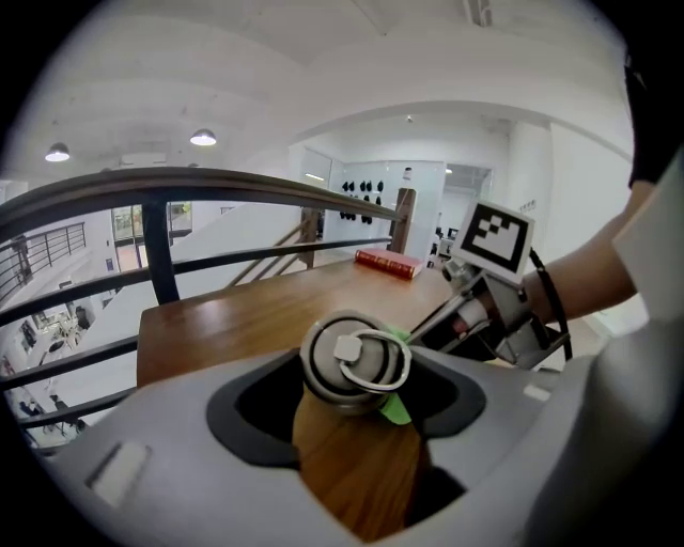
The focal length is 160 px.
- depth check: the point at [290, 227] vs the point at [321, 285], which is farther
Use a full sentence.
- In this photo, of the point at [290, 227] and the point at [321, 285], the more distant one is the point at [290, 227].
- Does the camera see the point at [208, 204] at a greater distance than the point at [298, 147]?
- yep
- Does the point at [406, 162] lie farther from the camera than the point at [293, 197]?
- yep
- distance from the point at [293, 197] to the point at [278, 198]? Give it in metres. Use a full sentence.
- The distance separating the point at [293, 197] and the point at [278, 198] is roughly 0.05 m.
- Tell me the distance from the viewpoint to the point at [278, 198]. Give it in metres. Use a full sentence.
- Relative to the camera, the point at [278, 198] sits at a depth of 0.45 m.
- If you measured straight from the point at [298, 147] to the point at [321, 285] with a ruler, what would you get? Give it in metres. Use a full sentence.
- The Euclidean distance from the point at [298, 147] to the point at [321, 285] measures 3.22 m.
